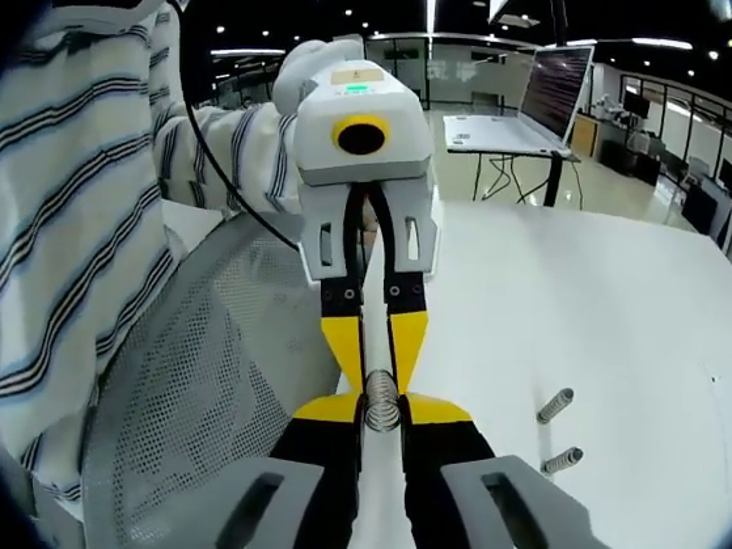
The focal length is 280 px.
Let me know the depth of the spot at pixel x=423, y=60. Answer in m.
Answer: 4.300 metres
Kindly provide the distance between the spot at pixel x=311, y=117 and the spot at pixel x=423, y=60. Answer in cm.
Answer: 606.4 centimetres
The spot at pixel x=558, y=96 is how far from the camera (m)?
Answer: 0.395 metres
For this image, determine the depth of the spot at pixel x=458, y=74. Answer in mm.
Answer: 4235 millimetres
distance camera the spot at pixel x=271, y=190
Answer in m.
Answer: 0.233 metres
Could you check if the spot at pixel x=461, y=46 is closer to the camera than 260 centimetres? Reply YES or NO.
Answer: NO
